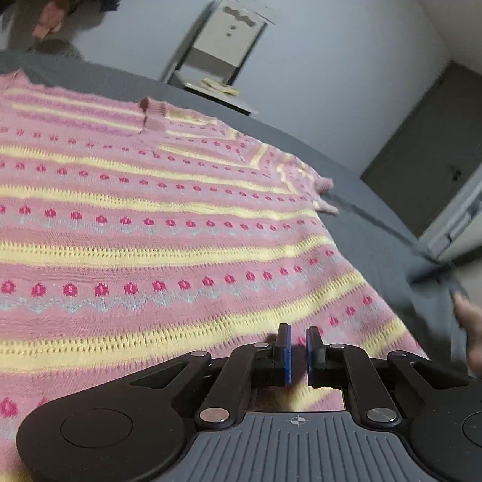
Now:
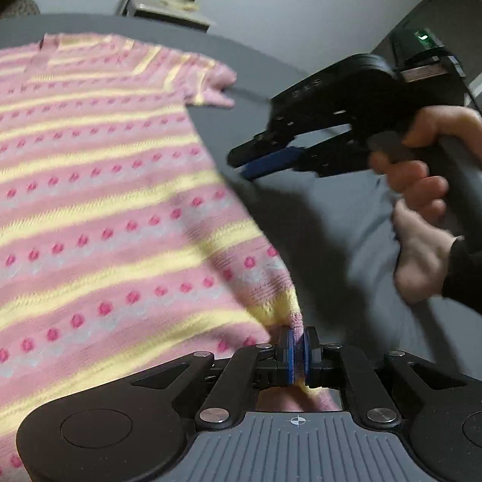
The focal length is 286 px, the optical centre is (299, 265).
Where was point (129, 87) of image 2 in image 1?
[262, 183]
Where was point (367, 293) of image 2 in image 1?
hidden
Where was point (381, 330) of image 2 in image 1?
hidden
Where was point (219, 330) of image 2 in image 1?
hidden
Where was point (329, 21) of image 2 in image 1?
[358, 113]
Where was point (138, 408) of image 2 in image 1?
on the gripper
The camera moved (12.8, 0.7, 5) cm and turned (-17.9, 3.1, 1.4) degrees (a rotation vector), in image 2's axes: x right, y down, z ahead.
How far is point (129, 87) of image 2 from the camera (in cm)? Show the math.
Same point in image 1: (262, 183)
Lens distortion: too large to triangulate
Depth by eye ≈ 23.4 cm
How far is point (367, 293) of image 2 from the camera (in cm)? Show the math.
Same point in image 1: hidden, so can't triangulate
Depth by eye ≈ 28.8 cm
